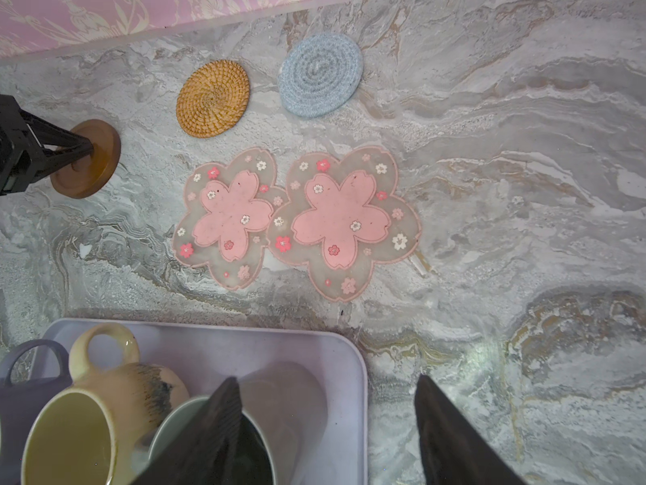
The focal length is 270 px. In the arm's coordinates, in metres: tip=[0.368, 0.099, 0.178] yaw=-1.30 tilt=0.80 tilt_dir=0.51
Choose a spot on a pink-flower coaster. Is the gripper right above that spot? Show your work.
Pink-flower coaster: pixel (342, 226)
Spot straight below the gripper: (364, 351)
Offset right in the image: about -0.016 m
Offset up in the image: about 0.112 m
Image right, in the arm's axes = (cos(yaw), sin(yaw)) = (cos(-1.30), sin(-1.30)) = (0.267, -0.964)
Image up, in the arm's axes = (-sin(yaw), cos(yaw)) = (0.964, 0.267)
Move = offset right * image right + offset up * image up = -0.016 * (0.267, -0.964) + 0.112 * (0.964, 0.267) = (0.104, 0.045) m
Goal = tip + move = (0.368, 0.099) + (0.104, 0.045) = (0.472, 0.144) m
Length of the move = sqrt(0.104^2 + 0.045^2) = 0.113 m
Lined up (within 0.02 m)? 0.113 >= 0.02, so no
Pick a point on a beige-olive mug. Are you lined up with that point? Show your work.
Beige-olive mug: pixel (117, 403)
Spot straight below the gripper: (364, 351)
Offset right in the image: about -0.174 m
Offset up in the image: about -0.029 m
Image right, in the arm's axes = (cos(yaw), sin(yaw)) = (cos(-1.30), sin(-1.30)) = (0.267, -0.964)
Image up, in the arm's axes = (-sin(yaw), cos(yaw)) = (0.964, 0.267)
Move = offset right * image right + offset up * image up = -0.174 * (0.267, -0.964) + (-0.029) * (0.964, 0.267) = (-0.074, 0.160) m
Goal = tip + move = (0.368, 0.099) + (-0.074, 0.160) = (0.294, 0.259) m
Length of the move = sqrt((-0.074)^2 + 0.160^2) = 0.176 m
Lined up (within 0.02 m)? 0.176 >= 0.02, so no
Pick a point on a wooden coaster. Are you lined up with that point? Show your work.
Wooden coaster: pixel (214, 95)
Spot straight below the gripper: (364, 351)
Offset right in the image: about -0.180 m
Offset up in the image: about 0.292 m
Image right, in the arm's axes = (cos(yaw), sin(yaw)) = (cos(-1.30), sin(-1.30)) = (0.267, -0.964)
Image up, in the arm's axes = (-sin(yaw), cos(yaw)) = (0.964, 0.267)
Move = offset right * image right + offset up * image up = -0.180 * (0.267, -0.964) + 0.292 * (0.964, 0.267) = (0.233, 0.251) m
Goal = tip + move = (0.368, 0.099) + (0.233, 0.251) = (0.601, 0.350) m
Length of the move = sqrt(0.233^2 + 0.251^2) = 0.342 m
Lined up (within 0.02 m)? 0.342 >= 0.02, so no
